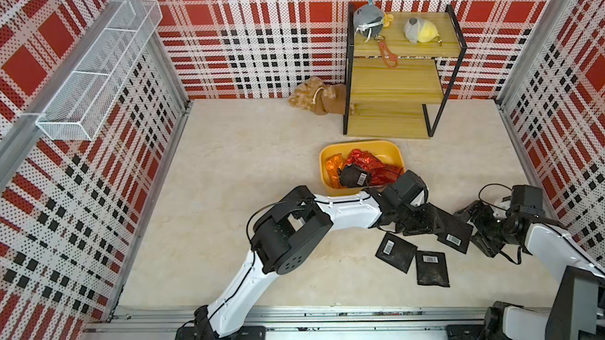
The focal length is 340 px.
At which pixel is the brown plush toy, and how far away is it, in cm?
(323, 99), 111.1 cm
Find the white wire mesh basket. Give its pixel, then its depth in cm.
(78, 111), 69.7 cm
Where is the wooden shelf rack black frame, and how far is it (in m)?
(399, 65), 0.847 m
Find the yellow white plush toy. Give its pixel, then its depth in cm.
(417, 29), 86.6 cm
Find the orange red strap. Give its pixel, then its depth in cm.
(392, 60), 86.1 cm
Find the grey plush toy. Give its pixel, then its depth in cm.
(368, 19), 86.7 cm
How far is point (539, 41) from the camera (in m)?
1.041
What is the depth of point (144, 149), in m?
1.047
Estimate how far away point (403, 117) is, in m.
1.169
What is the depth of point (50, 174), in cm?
68.9
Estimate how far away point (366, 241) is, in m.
0.909
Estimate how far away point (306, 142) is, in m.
1.126
